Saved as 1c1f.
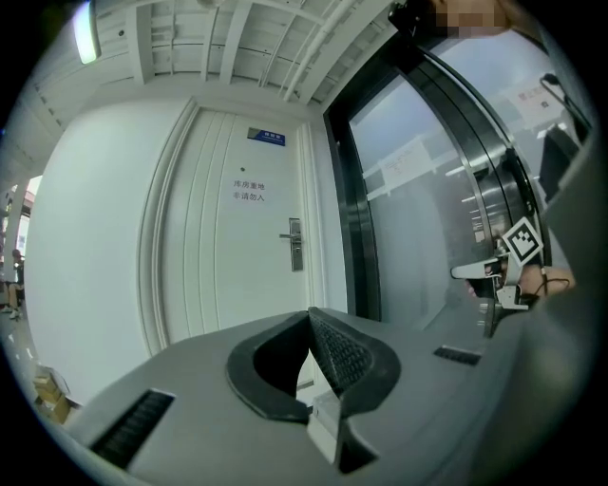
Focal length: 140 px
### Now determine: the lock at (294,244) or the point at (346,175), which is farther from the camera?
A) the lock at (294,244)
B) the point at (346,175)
B

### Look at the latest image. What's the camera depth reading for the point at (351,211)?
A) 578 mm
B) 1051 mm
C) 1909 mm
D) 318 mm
B

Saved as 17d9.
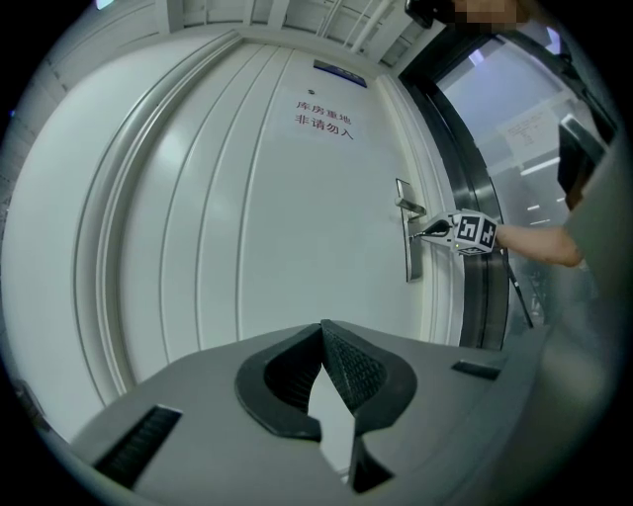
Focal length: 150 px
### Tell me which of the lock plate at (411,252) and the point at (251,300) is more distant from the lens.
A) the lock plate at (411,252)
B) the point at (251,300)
A

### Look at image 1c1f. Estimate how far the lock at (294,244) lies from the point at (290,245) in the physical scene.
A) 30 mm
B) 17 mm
A

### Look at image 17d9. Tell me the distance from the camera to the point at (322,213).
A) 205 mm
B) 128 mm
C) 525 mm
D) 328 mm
D

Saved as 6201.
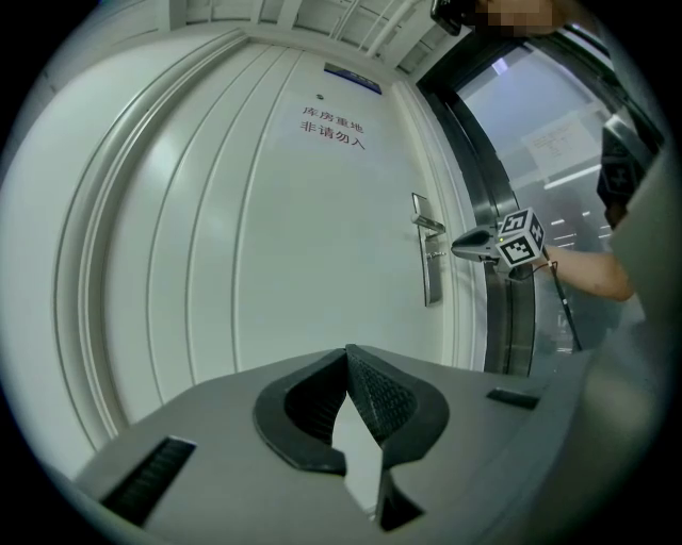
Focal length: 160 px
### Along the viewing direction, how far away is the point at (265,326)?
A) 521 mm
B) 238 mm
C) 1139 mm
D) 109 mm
B

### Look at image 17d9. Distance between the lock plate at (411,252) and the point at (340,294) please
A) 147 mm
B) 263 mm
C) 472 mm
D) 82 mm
B

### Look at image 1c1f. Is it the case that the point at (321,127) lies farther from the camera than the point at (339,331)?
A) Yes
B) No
A

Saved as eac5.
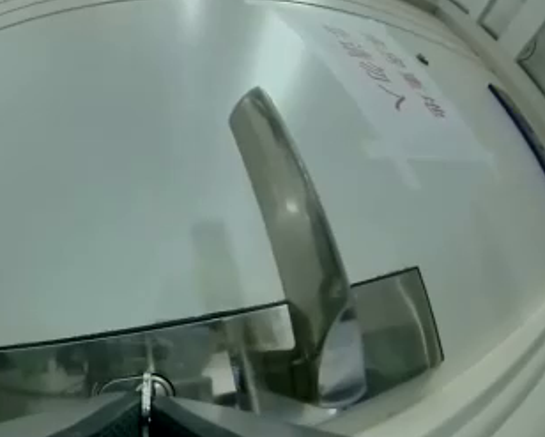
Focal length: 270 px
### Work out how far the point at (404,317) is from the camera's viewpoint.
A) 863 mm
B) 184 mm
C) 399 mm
B

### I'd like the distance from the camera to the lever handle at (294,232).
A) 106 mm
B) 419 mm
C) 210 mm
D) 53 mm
A

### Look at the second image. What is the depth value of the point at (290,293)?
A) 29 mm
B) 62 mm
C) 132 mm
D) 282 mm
D

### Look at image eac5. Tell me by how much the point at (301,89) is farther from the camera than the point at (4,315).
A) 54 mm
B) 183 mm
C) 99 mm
B

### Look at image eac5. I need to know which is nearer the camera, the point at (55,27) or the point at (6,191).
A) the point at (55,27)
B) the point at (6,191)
B

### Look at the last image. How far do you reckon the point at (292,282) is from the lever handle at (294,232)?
18 mm

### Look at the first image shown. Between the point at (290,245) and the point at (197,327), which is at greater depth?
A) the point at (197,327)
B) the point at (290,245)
B

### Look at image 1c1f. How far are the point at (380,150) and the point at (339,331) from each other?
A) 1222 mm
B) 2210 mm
A

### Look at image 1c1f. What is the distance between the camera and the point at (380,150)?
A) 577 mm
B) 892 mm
B

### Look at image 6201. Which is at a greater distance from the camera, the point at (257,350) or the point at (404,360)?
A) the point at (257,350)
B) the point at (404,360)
A

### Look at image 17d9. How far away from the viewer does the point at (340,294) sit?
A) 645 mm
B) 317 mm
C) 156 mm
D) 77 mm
B

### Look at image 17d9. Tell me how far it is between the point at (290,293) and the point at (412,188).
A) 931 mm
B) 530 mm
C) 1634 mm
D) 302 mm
B

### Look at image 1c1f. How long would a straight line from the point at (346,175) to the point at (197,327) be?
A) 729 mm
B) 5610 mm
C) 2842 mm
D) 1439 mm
D

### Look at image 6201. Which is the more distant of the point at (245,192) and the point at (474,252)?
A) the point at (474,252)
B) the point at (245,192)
A

